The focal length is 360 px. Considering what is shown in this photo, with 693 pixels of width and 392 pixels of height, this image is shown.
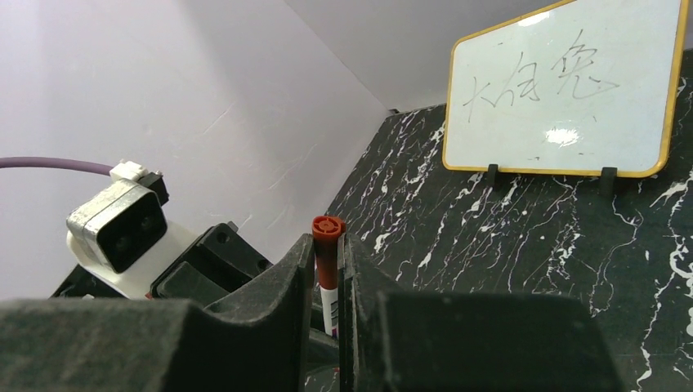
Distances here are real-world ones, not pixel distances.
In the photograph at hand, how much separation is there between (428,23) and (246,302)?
69.9 cm

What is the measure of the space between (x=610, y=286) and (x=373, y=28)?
639mm

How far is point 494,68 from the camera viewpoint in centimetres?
51.0

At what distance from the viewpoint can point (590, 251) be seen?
1.218 ft

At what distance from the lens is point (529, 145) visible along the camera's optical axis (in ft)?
1.50

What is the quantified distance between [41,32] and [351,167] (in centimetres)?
67.2

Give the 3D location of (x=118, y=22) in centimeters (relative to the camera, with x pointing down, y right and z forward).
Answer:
(-33.7, -43.5, 66.6)

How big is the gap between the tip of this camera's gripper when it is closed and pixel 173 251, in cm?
13.4

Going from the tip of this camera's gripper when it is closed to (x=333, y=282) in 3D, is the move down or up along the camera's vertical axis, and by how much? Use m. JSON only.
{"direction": "down", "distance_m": 0.020}

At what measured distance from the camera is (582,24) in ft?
1.34

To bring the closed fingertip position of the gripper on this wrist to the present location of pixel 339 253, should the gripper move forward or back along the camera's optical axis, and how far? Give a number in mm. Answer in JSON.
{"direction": "back", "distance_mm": 30}

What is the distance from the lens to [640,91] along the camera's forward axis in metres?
0.36

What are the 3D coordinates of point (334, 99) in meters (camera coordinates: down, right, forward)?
(-0.257, -0.031, 0.906)

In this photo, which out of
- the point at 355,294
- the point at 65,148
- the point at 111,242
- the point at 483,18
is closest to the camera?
the point at 355,294

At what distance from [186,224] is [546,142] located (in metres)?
0.68

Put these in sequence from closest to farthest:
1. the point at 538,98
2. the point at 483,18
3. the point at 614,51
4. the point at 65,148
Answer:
the point at 614,51
the point at 538,98
the point at 483,18
the point at 65,148

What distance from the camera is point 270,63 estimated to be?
2.679ft

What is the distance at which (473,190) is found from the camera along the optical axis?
55.2cm

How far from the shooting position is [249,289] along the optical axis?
0.09 m

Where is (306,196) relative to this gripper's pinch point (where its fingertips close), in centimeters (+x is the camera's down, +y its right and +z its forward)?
(-2.5, -9.2, 73.6)

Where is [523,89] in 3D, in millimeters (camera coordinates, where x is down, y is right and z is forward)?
(-147, 235, 469)

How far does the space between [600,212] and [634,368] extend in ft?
0.54

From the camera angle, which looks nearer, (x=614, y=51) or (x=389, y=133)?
(x=614, y=51)

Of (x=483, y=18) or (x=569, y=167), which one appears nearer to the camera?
(x=569, y=167)

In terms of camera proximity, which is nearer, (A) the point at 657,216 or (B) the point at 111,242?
(B) the point at 111,242

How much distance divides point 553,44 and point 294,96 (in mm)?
568

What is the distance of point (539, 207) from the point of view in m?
0.45
